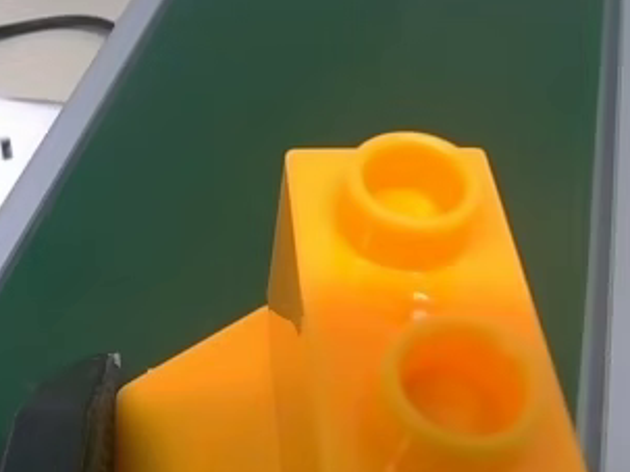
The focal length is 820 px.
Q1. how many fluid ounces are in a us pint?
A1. 16 fluid ounces

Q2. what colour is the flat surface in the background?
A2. it's dark green.

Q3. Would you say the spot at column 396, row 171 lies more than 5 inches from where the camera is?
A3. No.

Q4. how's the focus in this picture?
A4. a bit soft and blurry, especially up close

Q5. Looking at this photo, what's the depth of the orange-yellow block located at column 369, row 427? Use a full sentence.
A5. The orange-yellow block located at column 369, row 427 is at a depth of 2.4 inches.

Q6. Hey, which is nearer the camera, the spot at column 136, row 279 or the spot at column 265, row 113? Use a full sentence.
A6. Of the spot at column 136, row 279 and the spot at column 265, row 113, nearest the camera position is the spot at column 136, row 279.

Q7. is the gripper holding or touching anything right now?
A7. it looks like the black gripper finger at the lower left is up against a plastic toy block.

